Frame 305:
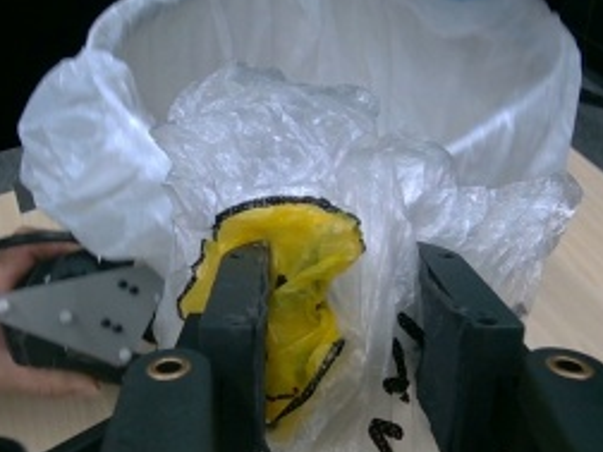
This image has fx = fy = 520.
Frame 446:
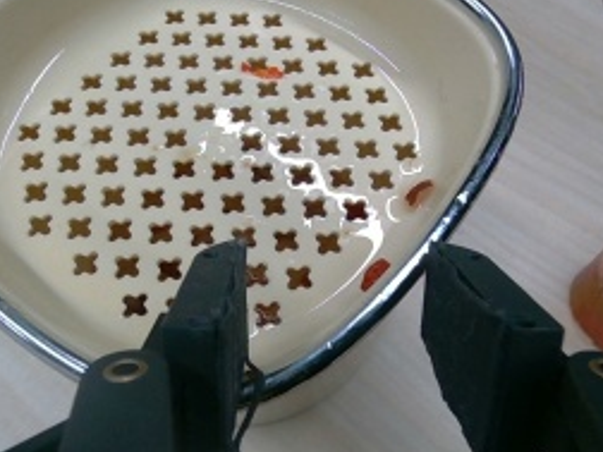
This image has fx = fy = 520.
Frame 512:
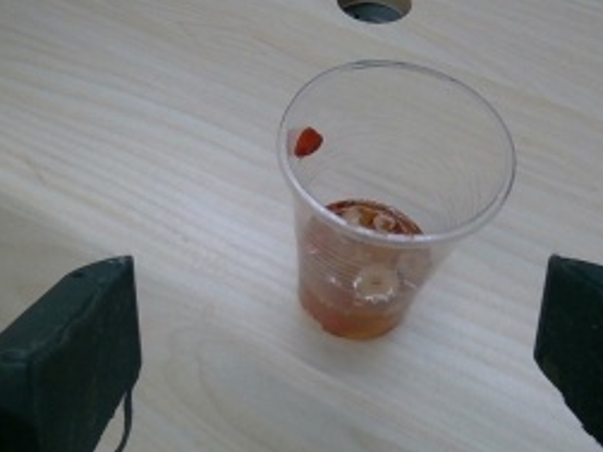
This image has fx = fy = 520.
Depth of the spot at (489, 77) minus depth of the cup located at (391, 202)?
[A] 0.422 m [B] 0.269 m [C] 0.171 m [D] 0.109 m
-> [D]
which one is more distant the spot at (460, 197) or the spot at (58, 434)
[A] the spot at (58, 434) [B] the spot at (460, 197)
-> [B]
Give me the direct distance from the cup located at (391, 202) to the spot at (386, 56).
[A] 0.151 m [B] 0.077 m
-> [A]
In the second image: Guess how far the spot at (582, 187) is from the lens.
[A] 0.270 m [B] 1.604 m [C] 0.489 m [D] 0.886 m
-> [A]
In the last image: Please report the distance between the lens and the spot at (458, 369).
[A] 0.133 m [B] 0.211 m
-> [B]
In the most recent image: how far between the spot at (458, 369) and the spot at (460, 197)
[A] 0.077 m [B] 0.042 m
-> [A]
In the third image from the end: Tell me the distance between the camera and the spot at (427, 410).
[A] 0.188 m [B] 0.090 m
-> [B]
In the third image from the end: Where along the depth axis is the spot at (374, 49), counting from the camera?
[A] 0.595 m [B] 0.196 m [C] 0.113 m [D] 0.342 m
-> [D]
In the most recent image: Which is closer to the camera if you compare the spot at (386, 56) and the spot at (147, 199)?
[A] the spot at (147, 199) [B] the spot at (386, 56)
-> [A]
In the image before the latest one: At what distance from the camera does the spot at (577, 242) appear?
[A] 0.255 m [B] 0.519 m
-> [A]
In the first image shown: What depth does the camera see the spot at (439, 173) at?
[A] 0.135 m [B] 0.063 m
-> [A]
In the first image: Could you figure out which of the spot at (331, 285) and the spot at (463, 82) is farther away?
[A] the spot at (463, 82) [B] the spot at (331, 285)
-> [A]
